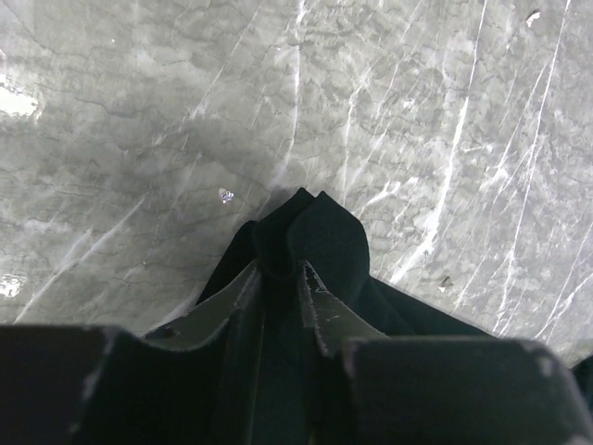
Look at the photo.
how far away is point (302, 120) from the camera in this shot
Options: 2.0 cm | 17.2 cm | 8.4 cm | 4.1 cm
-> 17.2 cm
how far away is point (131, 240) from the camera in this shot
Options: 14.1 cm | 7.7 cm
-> 14.1 cm
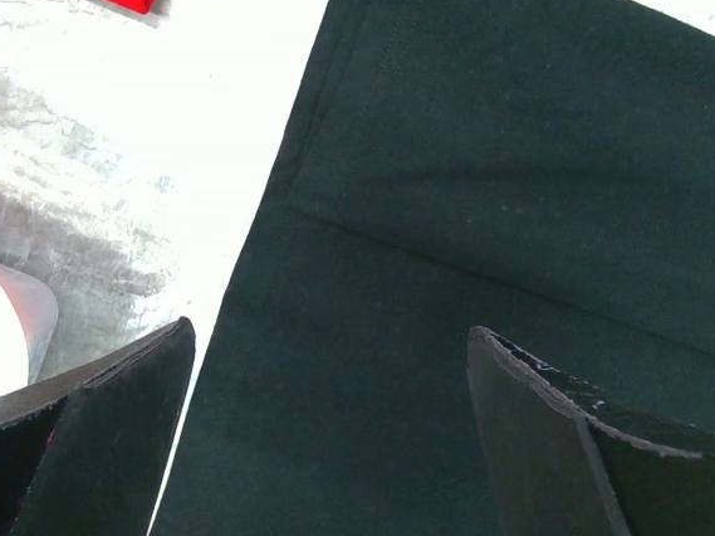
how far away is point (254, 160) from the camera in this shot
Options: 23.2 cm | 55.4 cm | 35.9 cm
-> 23.2 cm
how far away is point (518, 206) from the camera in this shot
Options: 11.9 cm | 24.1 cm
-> 24.1 cm
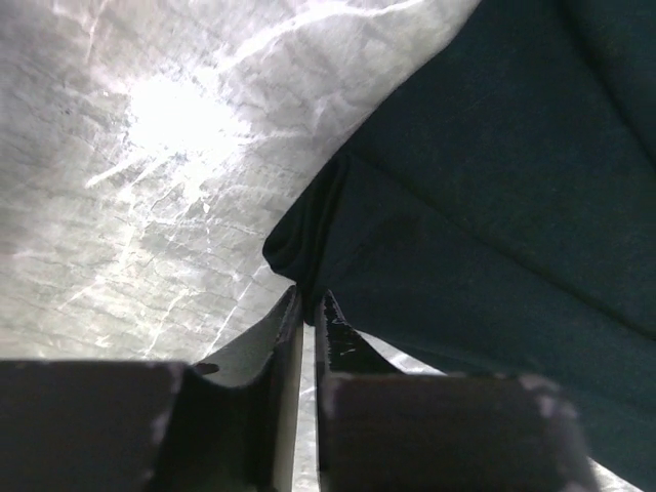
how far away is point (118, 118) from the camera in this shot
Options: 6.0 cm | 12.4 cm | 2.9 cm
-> 12.4 cm
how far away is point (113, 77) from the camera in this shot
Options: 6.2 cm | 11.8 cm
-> 11.8 cm
